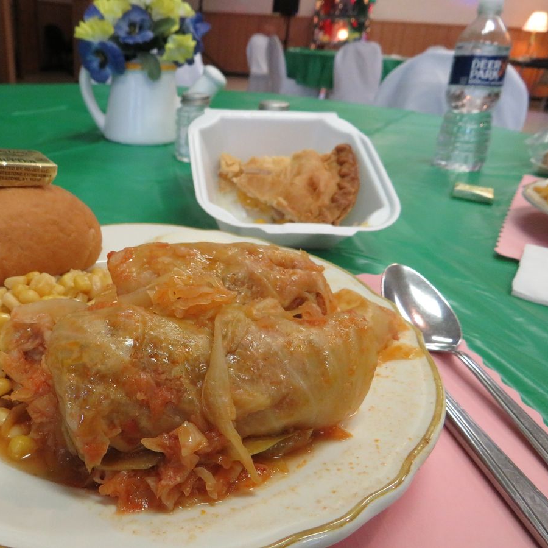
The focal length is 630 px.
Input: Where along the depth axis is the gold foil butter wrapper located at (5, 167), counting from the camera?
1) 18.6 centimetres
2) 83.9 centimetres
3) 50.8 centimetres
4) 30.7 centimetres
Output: 4
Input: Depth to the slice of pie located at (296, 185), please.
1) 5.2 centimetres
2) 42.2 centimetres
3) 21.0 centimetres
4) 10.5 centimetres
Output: 2
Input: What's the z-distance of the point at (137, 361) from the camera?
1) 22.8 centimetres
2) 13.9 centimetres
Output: 1
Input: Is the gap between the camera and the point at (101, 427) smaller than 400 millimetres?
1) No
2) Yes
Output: 2
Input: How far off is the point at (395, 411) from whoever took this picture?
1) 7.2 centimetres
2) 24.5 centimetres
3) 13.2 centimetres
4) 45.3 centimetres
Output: 2
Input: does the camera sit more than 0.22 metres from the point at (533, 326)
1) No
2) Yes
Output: 2
